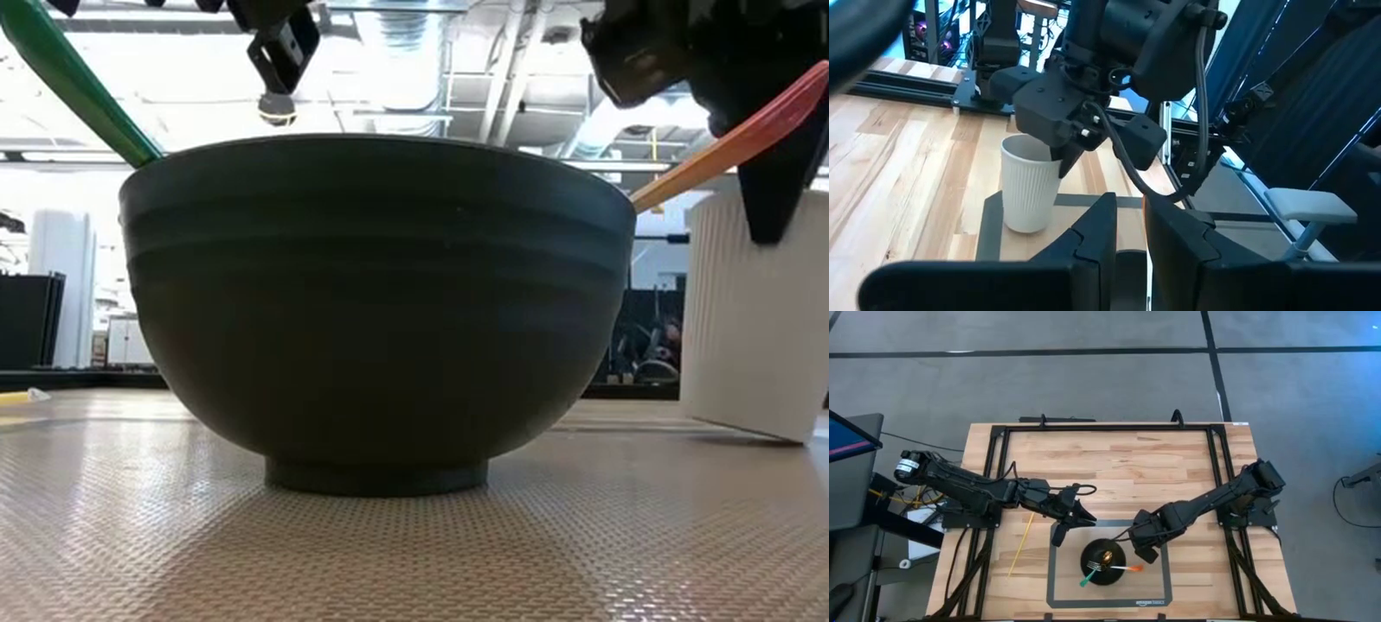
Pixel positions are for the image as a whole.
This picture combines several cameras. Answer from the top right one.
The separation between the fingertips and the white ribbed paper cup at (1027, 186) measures 23.5 centimetres.
